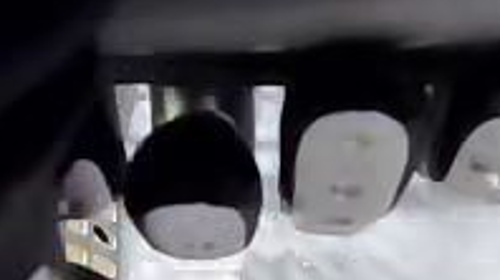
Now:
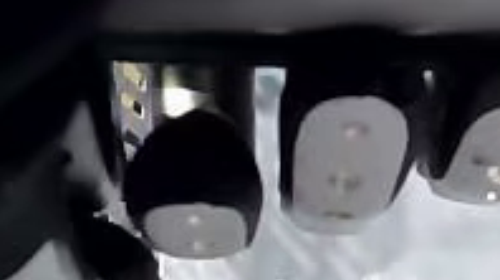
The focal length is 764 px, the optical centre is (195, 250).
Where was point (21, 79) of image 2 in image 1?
on the gripper
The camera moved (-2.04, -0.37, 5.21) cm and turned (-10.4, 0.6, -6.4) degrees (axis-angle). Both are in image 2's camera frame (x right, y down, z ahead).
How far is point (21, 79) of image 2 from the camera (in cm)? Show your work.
In image 1: it moves with the camera, so can't triangulate
Estimated depth ~ 6.2 cm
